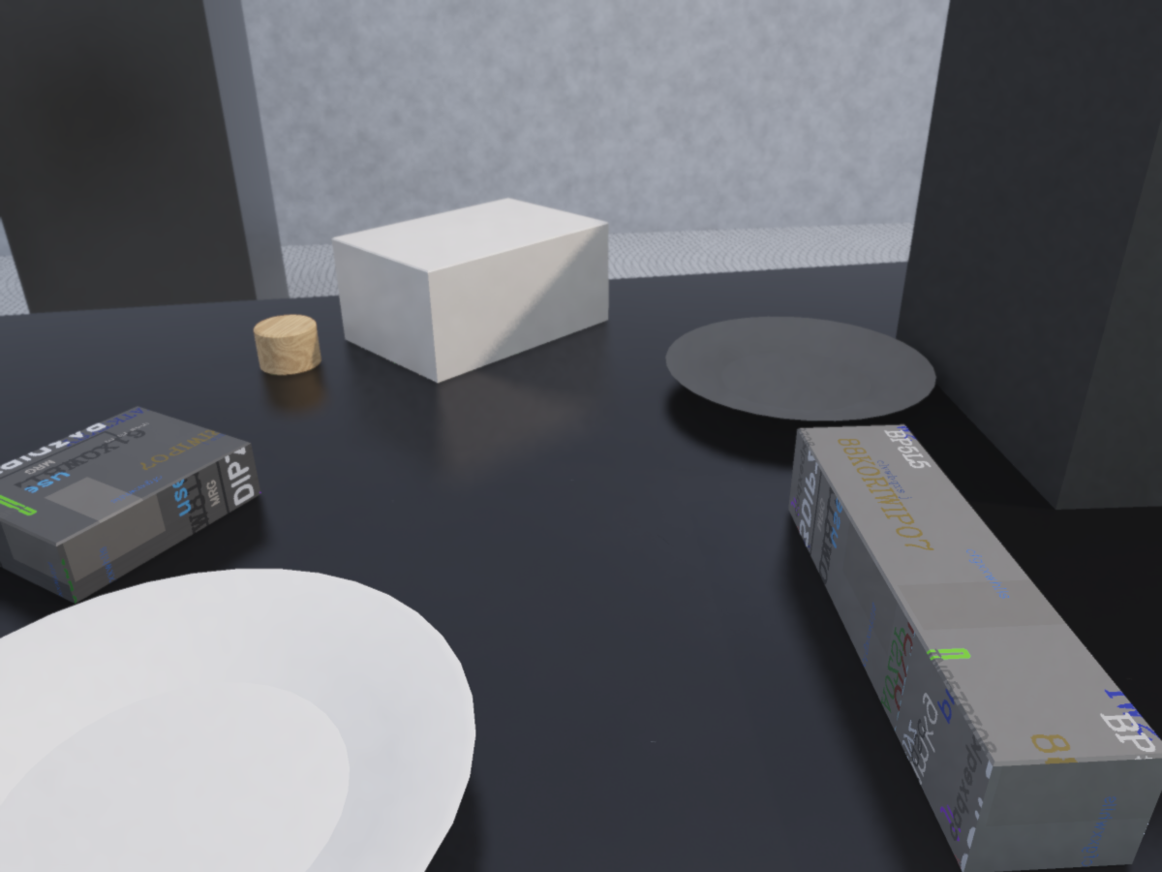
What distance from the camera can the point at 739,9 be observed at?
3174 millimetres

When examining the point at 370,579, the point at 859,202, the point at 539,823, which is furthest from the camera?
the point at 859,202

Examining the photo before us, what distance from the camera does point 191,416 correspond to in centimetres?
49.2

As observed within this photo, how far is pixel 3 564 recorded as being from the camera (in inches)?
14.45

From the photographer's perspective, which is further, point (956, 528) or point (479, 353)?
point (479, 353)

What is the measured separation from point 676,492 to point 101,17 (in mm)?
2039

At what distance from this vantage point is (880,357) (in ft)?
1.732

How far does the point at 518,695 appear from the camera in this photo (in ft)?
0.996

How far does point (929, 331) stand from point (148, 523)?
0.417m

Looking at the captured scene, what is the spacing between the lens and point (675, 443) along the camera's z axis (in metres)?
0.459

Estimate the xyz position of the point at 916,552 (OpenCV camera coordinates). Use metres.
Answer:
(0.111, 0.039, 0.303)

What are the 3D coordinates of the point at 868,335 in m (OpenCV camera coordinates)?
(0.172, -0.060, 0.549)

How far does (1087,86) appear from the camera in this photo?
0.369 metres

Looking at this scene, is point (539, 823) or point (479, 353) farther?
point (479, 353)

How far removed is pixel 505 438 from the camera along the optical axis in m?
0.466

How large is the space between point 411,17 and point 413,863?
10.745ft

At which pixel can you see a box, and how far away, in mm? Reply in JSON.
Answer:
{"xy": [472, 285], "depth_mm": 520}

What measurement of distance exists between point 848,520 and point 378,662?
16.8 centimetres
